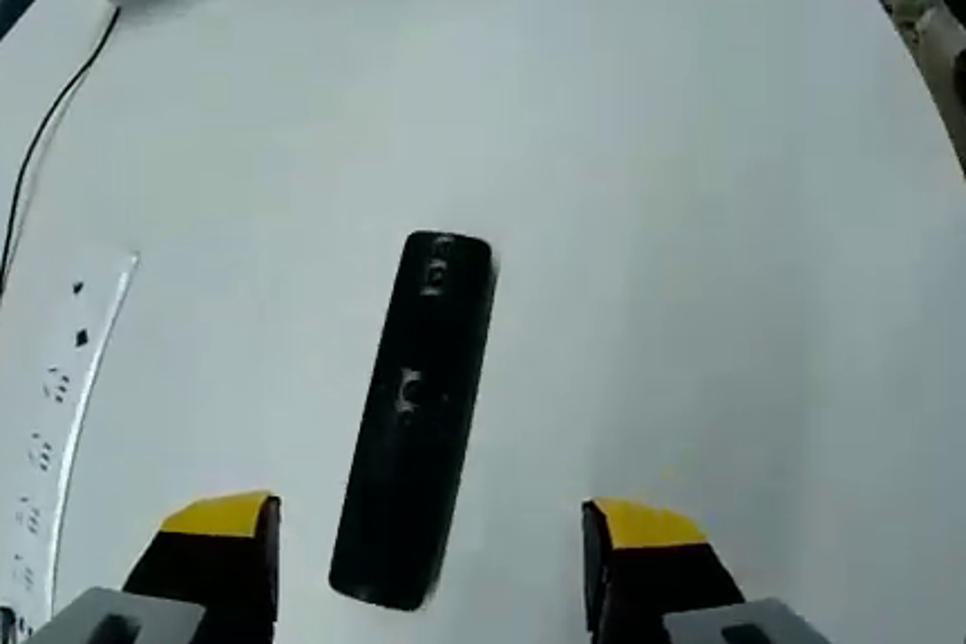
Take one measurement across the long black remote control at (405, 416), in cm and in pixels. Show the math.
Real size ≈ 4.0 cm
Opposite edges: (365, 408), (468, 430)
Size in pixels = √((468 - 365)² + (430 - 408)²) = 105 px
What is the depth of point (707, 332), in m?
0.178
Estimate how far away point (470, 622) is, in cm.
14.3
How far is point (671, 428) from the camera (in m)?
0.164
